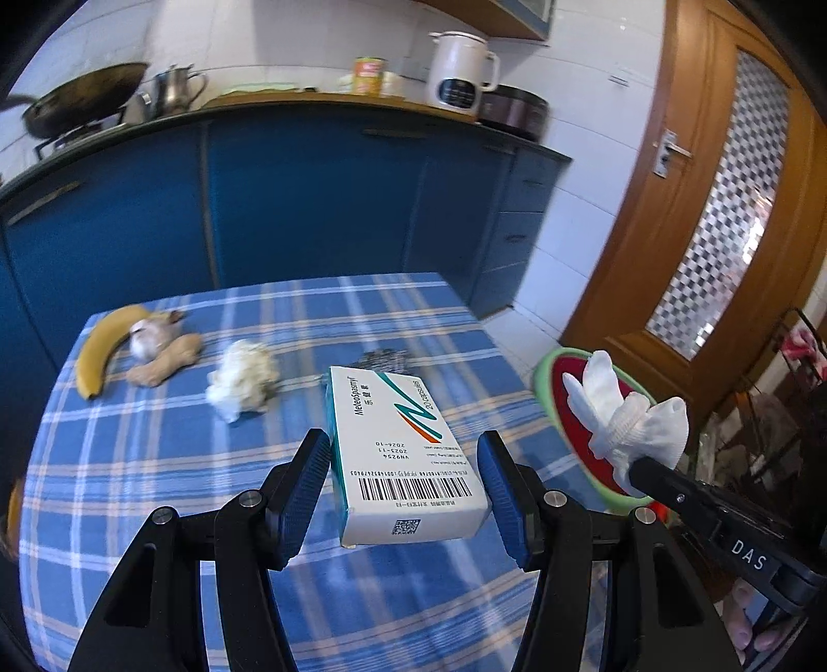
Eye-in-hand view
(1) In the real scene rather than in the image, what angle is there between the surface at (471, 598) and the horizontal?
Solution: Roughly 0 deg
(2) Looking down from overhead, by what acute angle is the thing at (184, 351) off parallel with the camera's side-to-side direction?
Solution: Roughly 48 deg
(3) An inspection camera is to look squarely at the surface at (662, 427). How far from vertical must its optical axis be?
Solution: Roughly 55 deg
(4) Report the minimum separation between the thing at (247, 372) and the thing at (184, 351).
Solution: Roughly 0.058 metres
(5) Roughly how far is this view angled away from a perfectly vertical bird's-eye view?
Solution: Roughly 52 deg
